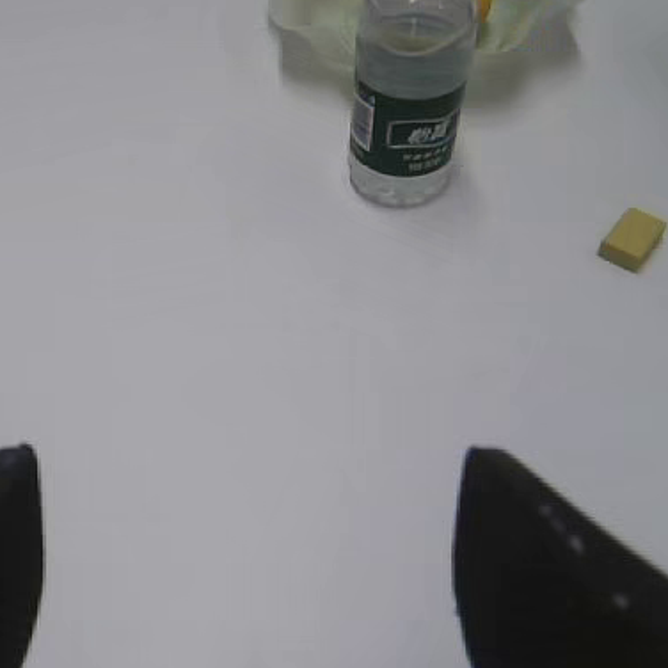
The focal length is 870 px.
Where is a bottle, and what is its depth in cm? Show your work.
Position in the image: (413, 61)
Endpoints: (355, 36), (474, 49)
Apparent size = sqrt((474 - 355)^2 + (49 - 36)^2) = 120 px
Physical size ≈ 5.8 cm
Depth = focal length * physical size / apparent size = 870 * 5.8 / 120 = 42.0 cm
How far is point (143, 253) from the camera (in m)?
0.484
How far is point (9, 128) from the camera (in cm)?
56.7
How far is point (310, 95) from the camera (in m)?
0.572
